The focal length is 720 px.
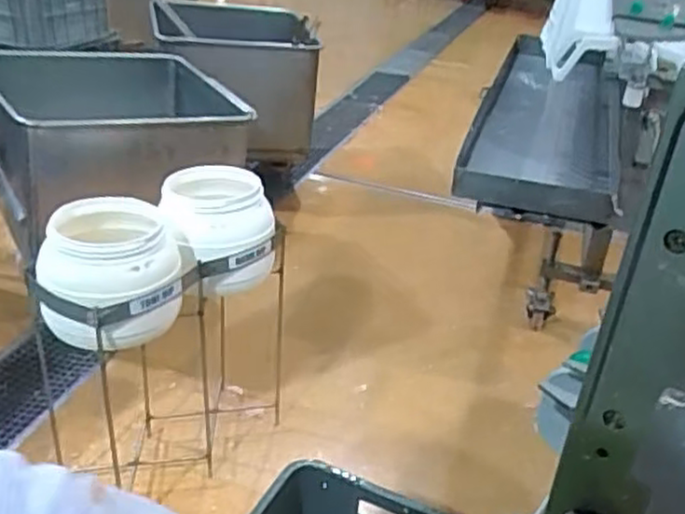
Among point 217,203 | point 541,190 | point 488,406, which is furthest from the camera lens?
point 488,406

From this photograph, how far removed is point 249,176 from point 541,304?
1.25 metres

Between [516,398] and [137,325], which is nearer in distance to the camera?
[137,325]

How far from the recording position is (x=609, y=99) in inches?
99.35

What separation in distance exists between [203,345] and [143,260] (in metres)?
0.74

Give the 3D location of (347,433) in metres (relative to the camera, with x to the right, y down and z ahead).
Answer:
(0.013, 0.484, 1.974)

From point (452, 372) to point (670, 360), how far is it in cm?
182.1

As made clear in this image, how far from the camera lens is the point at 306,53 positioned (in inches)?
112.63

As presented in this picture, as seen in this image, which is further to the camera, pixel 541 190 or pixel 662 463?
pixel 541 190

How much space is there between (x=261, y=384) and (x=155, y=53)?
4.276 ft

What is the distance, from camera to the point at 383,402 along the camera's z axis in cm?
210.2

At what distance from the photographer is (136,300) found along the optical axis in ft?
4.56

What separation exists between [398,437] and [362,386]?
0.754ft

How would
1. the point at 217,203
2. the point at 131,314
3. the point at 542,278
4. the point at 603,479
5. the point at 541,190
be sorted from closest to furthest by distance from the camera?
the point at 603,479, the point at 131,314, the point at 217,203, the point at 541,190, the point at 542,278

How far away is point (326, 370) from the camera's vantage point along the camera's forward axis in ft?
7.19

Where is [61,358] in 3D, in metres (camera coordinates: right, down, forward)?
(-0.812, 0.294, 2.132)

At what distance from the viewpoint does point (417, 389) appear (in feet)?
7.05

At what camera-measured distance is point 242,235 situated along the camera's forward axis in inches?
61.38

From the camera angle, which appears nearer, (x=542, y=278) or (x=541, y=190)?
(x=541, y=190)

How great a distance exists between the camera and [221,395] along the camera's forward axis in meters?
2.01

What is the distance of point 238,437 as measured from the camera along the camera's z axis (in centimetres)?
192.3

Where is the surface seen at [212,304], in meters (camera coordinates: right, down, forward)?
(-0.393, 0.144, 2.196)

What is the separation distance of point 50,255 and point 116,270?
0.12m
